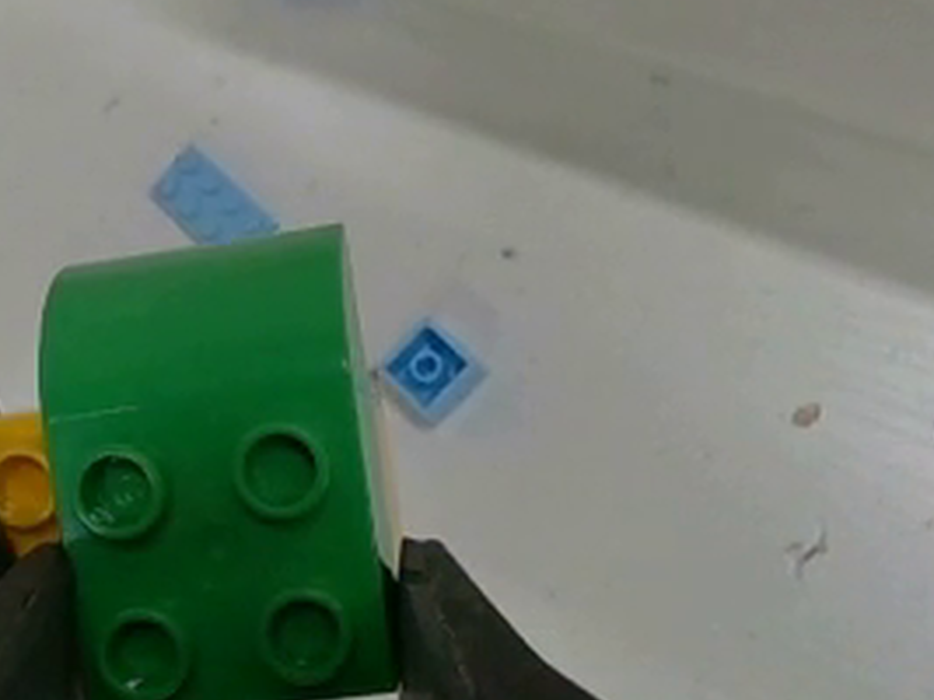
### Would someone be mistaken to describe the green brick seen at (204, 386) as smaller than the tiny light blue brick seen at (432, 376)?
yes

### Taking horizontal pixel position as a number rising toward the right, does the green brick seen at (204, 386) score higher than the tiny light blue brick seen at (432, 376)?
no

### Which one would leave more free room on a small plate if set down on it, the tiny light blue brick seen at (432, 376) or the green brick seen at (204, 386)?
the tiny light blue brick

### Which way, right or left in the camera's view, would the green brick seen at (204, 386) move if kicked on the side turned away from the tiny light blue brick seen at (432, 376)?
right

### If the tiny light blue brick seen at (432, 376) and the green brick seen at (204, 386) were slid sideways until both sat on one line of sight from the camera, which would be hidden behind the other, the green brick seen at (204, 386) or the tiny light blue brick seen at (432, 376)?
the tiny light blue brick

